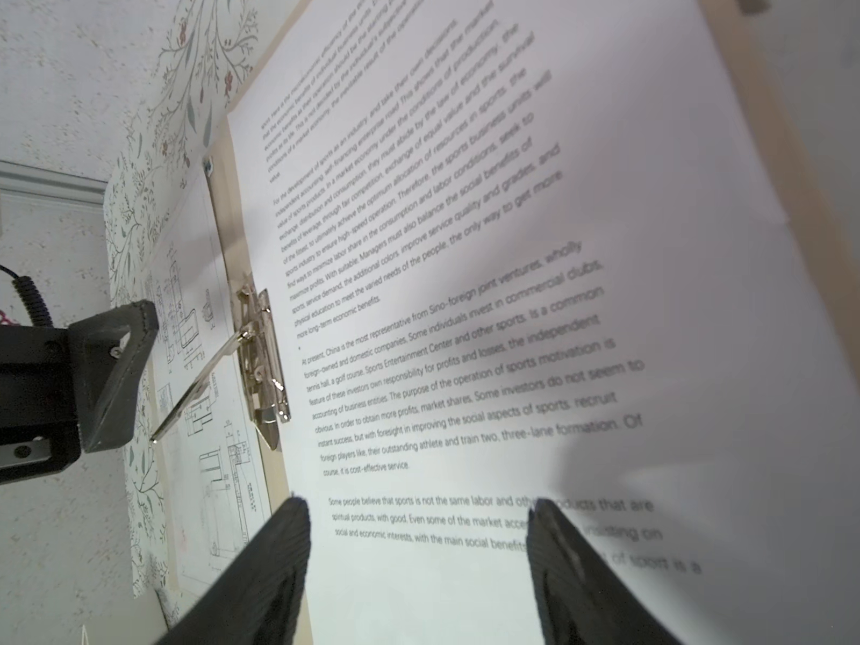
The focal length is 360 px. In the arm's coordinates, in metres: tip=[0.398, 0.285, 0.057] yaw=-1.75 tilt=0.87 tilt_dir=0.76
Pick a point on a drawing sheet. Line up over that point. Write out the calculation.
Drawing sheet: pixel (213, 453)
Spot straight below the gripper: (486, 476)
Offset right in the picture: about -0.238 m
Offset up in the picture: about -0.049 m (as if seen from straight overhead; perspective puts the point's pixel above the landing spot)
Picture right, in the arm's axes = (cos(yaw), sin(yaw)) = (cos(-1.75), sin(-1.75)) = (-0.178, -0.984)
Picture up, in the arm's axes = (-sin(yaw), cos(yaw)) = (0.984, -0.178)
Move = offset right * picture right + offset up * picture up = -0.238 * (-0.178, -0.984) + (-0.049) * (0.984, -0.178) = (-0.006, 0.243) m
Target = tip + move = (0.398, 0.285) + (-0.006, 0.243) = (0.392, 0.528) m
Distance to move = sqrt((-0.006)^2 + 0.243^2) = 0.243 m
Lined up to begin with (within 0.02 m)? 0.243 >= 0.02, so no
